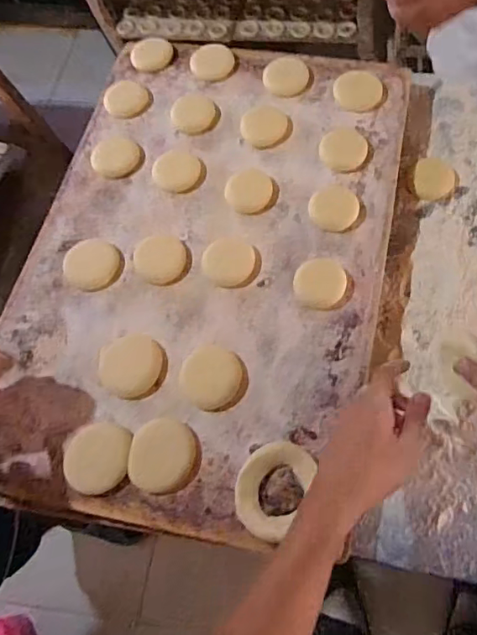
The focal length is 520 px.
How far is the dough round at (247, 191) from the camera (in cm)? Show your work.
Endpoints: (223, 191), (277, 191)
Real size ≈ 6.8 cm
Apparent size = 277 − 223 = 54 px
Depth = focal length × real size / apparent size = 520 × 6.8 / 54 = 65.5 cm
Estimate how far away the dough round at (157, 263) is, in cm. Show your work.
Endpoints: (132, 260), (189, 260)
Real size ≈ 6.8 cm
Apparent size = 189 − 132 = 57 px
Depth = focal length × real size / apparent size = 520 × 6.8 / 57 = 62.0 cm
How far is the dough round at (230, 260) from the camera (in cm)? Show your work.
Endpoints: (201, 263), (261, 263)
Real size ≈ 7.1 cm
Apparent size = 261 − 201 = 60 px
Depth = focal length × real size / apparent size = 520 × 7.1 / 60 = 61.5 cm
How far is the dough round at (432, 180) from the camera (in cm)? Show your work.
Endpoints: (433, 157), (433, 202)
Real size ≈ 6.0 cm
Apparent size = 202 − 157 = 45 px
Depth = focal length × real size / apparent size = 520 × 6.0 / 45 = 69.3 cm
